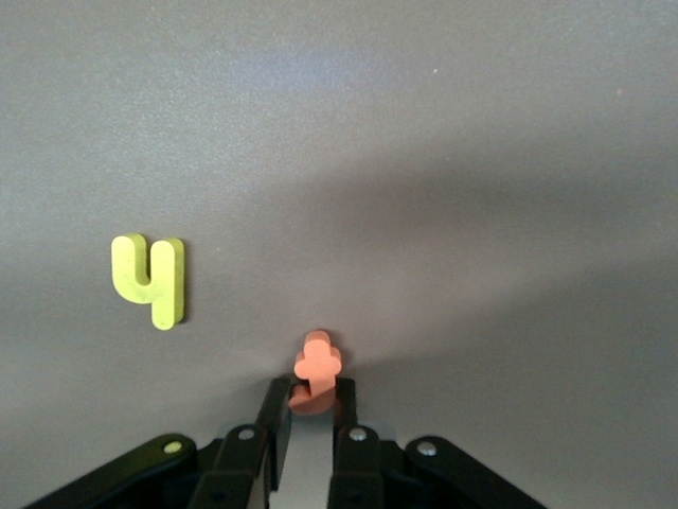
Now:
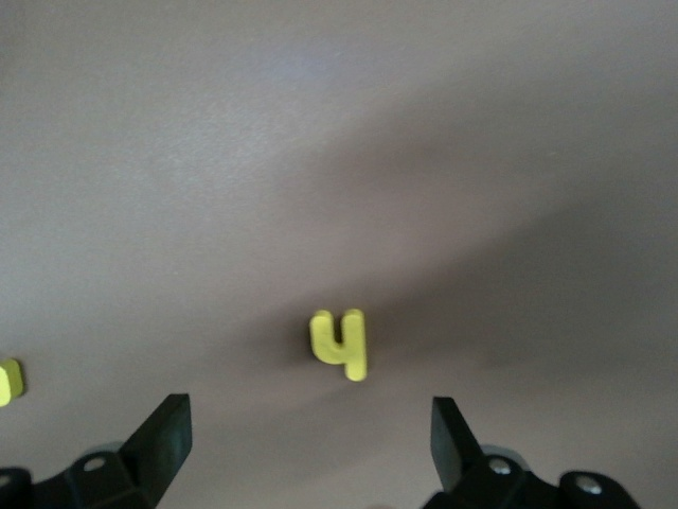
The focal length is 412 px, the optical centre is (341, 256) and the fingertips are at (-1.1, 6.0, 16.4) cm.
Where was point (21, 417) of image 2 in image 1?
out of view
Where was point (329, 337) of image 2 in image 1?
[133, 267]
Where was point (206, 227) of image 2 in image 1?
out of view
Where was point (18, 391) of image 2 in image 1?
out of view
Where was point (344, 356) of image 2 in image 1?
[151, 295]
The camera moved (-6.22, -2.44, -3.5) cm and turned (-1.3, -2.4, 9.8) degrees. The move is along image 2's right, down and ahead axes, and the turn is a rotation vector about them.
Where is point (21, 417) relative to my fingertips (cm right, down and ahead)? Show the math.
Match in image 1: out of view, so can't triangulate
Depth by eye ≈ 21.9 cm
Right of the camera ≈ -17.2 cm
Down from the camera ≈ 8.7 cm
From the fingertips = (right, down, depth) − fingertips = (-17.2, 8.7, 21.9) − (-1.1, 6.0, 16.4) = (-16.1, 2.7, 5.5) cm
Would the fingertips close on that exact spot? no
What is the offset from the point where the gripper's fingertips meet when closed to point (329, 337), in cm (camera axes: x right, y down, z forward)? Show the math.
Match in image 1: (133, 267)
Lens distortion: small
Without the rotation = (133, 267) rotated by (1.3, 2.4, -9.8) degrees = (158, 291)
Shift in x = 158 − 329 = -171 px
Pixels from centre = 158 − 341 = -183 px
Depth = (focal length × move right − pixels from centre × move ahead) ÷ shift = (412 × (-6.22) − (-183) × (-3.5)) ÷ (-171) = (-2562.64 − 640.5) ÷ (-171) = -3203.14 ÷ (-171) = 18.7 cm
Right of the camera = (x − centre x) × depth ÷ focal length = (329 − 341) × 18.7 ÷ 412 = -0.5 cm
Down from the camera = (y − centre y) × depth ÷ focal length = (337 − 256) × 18.7 ÷ 412 = 3.7 cm
From the fingertips = (right, down, depth) − fingertips = (-0.5, 3.7, 18.7) − (-1.1, 6.0, 16.4) = (0.6, -2.3, 2.3) cm
Would the fingertips close on that exact spot? no
